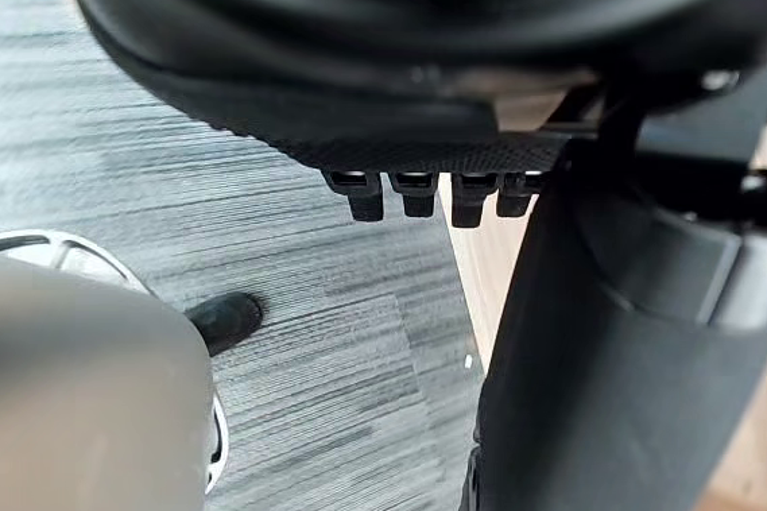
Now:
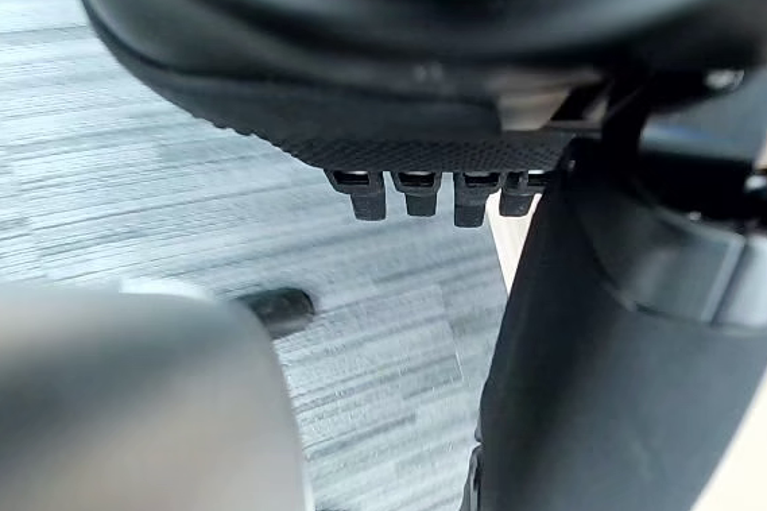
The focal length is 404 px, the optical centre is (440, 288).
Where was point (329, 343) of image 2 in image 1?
[279, 356]
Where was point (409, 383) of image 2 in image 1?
[364, 396]
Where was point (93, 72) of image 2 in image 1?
[37, 81]
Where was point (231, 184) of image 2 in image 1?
[177, 193]
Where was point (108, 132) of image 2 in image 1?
[50, 141]
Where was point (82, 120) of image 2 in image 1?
[24, 129]
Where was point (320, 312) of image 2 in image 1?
[268, 324]
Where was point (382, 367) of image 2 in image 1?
[335, 380]
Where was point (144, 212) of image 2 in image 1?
[85, 222]
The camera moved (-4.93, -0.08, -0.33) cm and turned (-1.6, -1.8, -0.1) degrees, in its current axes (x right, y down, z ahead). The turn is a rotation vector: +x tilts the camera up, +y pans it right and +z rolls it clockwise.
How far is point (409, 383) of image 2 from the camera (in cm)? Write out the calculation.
Same point in image 1: (364, 396)
Lens distortion: small
With the camera's turn undone = (364, 396) rotated by (1.6, 1.8, 0.1) degrees = (377, 383)
Parallax in x = 377 - 409 = -32 px
Pixels from centre = 377 - 440 = -63 px
Depth = (focal length * move right - pixels from centre * move ahead) / parallax = (404 * (-4.93) - (-63) * (-0.33)) / (-32) = (-1991.72 - 20.79) / (-32) = -2012.51 / (-32) = 62.9 cm
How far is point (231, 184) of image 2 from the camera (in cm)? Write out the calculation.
Same point in image 1: (177, 193)
Lens distortion: small
With the camera's turn undone = (177, 193) rotated by (1.6, 1.8, 0.1) degrees = (193, 183)
Parallax in x = 193 - 231 = -38 px
Pixels from centre = 193 - 440 = -247 px
Depth = (focal length * move right - pixels from centre * move ahead) / parallax = (404 * (-4.93) - (-247) * (-0.33)) / (-38) = (-1991.72 - 81.51) / (-38) = -2073.23 / (-38) = 54.6 cm
